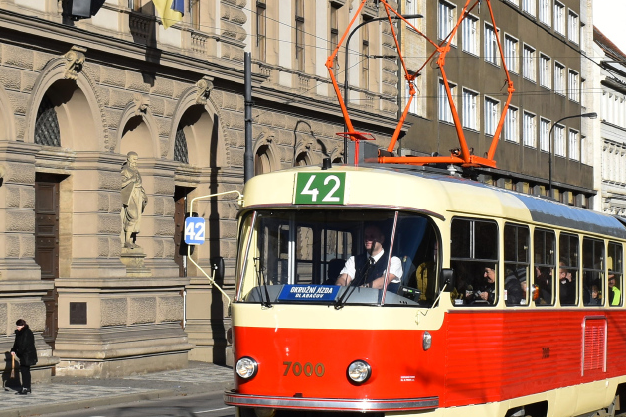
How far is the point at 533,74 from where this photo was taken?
60.8m

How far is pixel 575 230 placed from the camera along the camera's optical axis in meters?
17.3

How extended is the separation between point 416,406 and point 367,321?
2.98 ft

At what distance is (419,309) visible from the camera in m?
12.8

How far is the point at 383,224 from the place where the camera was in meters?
12.9

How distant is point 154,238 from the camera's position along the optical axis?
106 feet

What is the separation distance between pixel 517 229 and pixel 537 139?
47277 mm

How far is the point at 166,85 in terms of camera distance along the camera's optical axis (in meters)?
32.6

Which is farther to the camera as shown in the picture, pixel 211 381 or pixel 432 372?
pixel 211 381

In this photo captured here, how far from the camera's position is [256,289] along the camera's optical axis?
13.3m

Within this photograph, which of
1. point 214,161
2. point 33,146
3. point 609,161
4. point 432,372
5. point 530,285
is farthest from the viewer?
point 609,161

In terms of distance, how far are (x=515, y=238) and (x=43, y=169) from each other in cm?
1628

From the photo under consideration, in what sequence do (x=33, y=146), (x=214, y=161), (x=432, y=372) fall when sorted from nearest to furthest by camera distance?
(x=432, y=372)
(x=33, y=146)
(x=214, y=161)

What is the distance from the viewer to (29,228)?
27798 millimetres

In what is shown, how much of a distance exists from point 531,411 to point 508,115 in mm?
40985

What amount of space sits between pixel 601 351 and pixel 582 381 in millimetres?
1069

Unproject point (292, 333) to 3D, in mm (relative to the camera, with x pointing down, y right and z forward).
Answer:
(1142, -183, 12760)

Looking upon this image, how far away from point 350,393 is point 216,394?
46.9ft

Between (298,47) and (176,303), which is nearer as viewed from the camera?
(176,303)

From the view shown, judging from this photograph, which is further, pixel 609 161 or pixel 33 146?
pixel 609 161

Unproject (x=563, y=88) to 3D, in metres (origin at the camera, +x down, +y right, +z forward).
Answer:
(-5.80, 12.14, 66.35)

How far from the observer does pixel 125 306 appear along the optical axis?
30466 mm

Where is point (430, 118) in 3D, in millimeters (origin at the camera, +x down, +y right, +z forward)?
(-3201, 4186, 49102)
